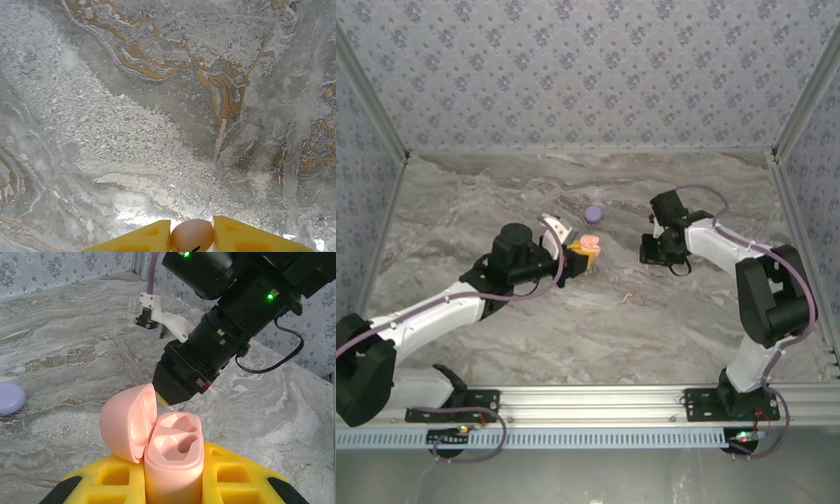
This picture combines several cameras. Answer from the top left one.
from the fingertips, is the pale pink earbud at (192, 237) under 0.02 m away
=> Yes.
